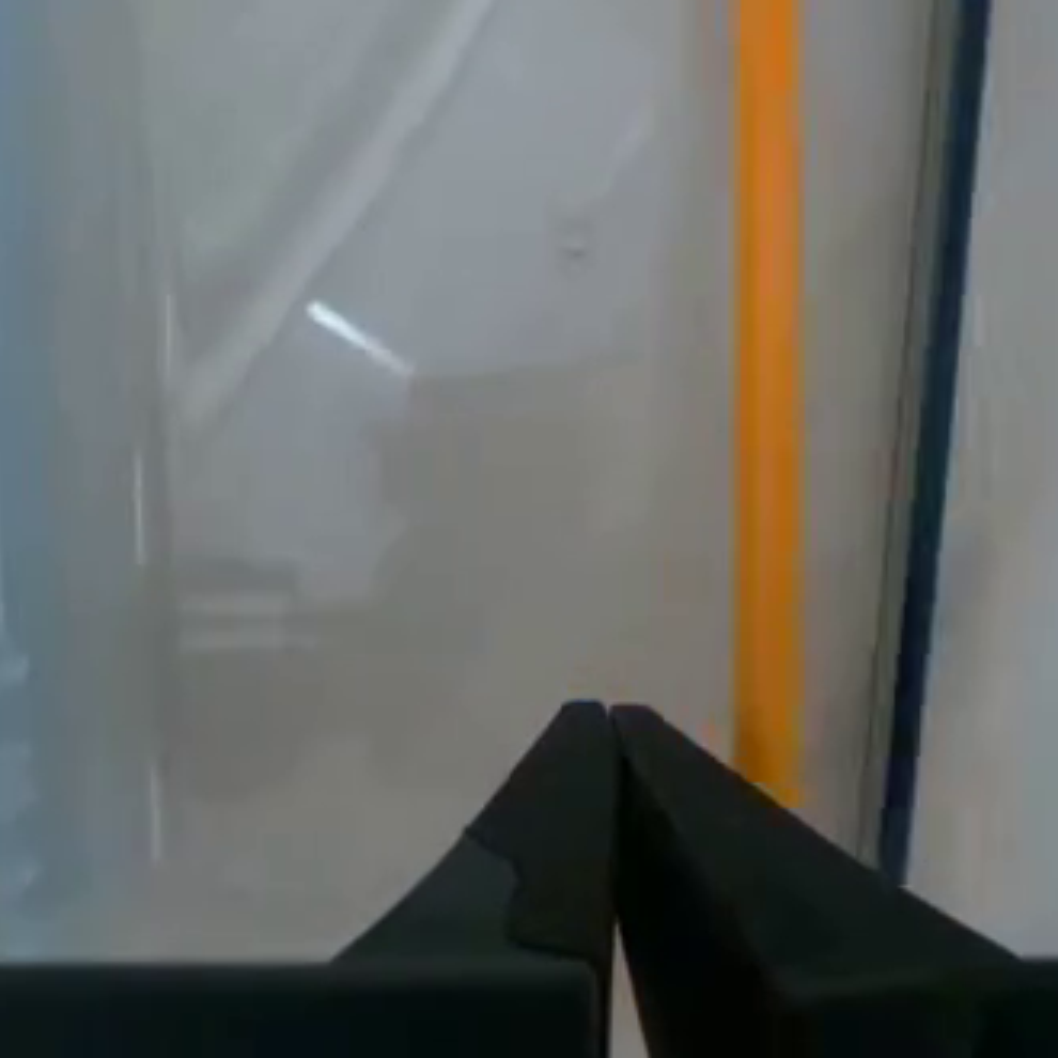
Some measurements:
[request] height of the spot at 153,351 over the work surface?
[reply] 0.000 m
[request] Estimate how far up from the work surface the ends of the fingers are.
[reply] 0.031 m
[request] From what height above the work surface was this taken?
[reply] 0.137 m
